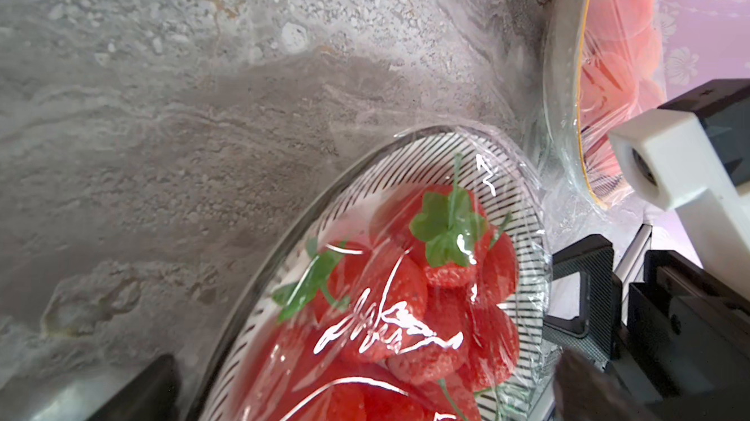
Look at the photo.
<question>what's the in-plane offset to the plastic wrap at pixel [602, 32] from the tool tip's line
I need it in cm. Answer in JSON. Positive means left and down.</question>
<answer>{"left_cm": -16.4, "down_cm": -3.9}</answer>
<question>What's the camera depth reading for the plastic wrap at pixel [602, 32] in cm? Answer in JSON.</question>
<answer>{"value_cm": 26.9}</answer>
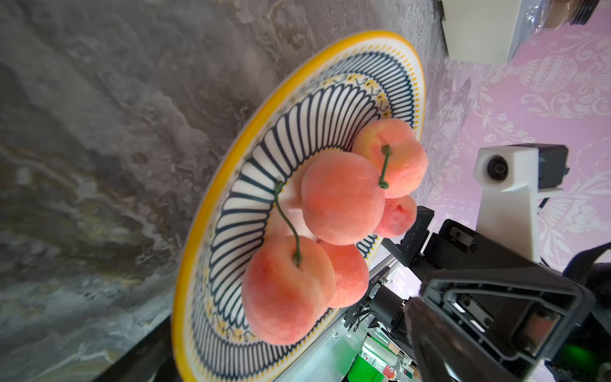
<question>what's the in-plane offset to the plate at pixel [359, 84] from the tool tip's line
I need it in cm. Answer in JSON. Count left and down as positive.</question>
<answer>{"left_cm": -3.1, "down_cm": -8.2}</answer>
<question>What's the camera depth reading for the plate at pixel [359, 84] in cm? Answer in JSON.</question>
<answer>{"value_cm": 11.9}</answer>
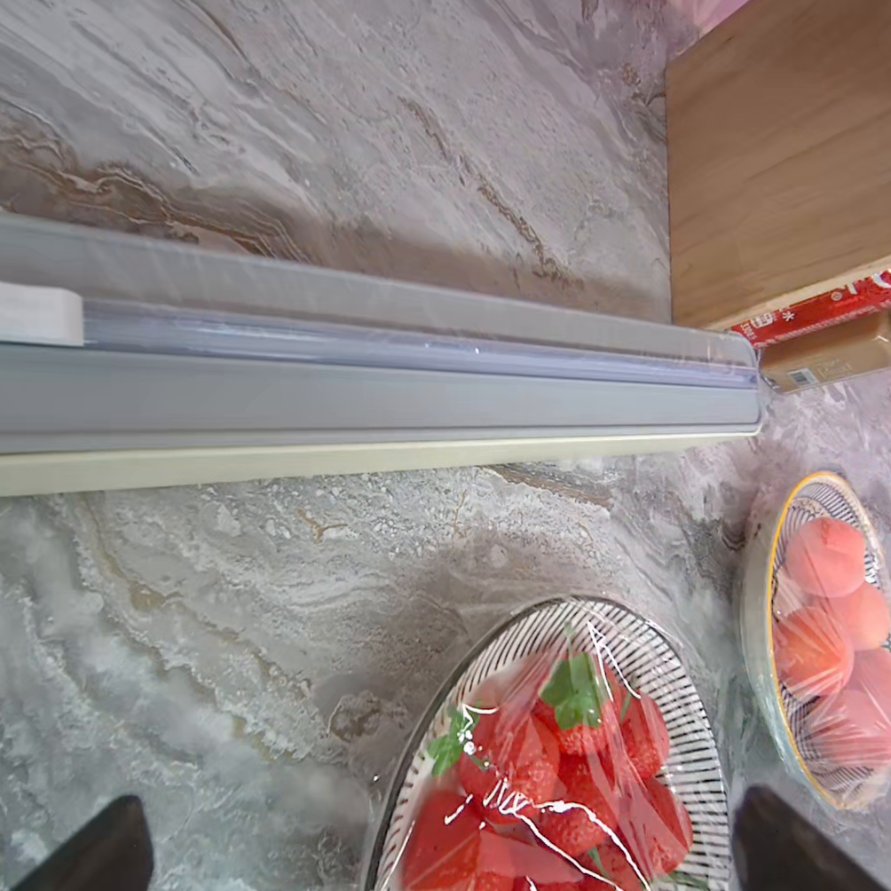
<question>what's the in-plane offset to the plastic wrap at pixel [549, 864] from the tool tip's line
I need it in cm. Answer in JSON. Use signs: + is left and down.</question>
<answer>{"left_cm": -3.8, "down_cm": 12.7}</answer>
<question>What's the camera depth reading for the plastic wrap at pixel [549, 864] in cm? Answer in JSON.</question>
<answer>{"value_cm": 21.8}</answer>
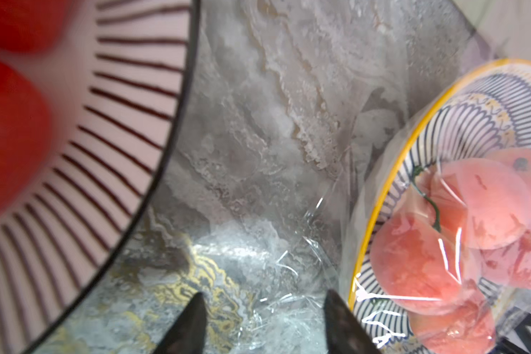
<question>what's the in-plane offset to the plate at pixel [11, 274] from the tool tip's line
I need it in cm. Answer in JSON. Count left and down as positive.</question>
<answer>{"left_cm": 6.3, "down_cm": -3.9}</answer>
<question>What's the camera depth reading for the plate at pixel [11, 274] in cm? Answer in JSON.</question>
<answer>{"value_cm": 5.9}</answer>
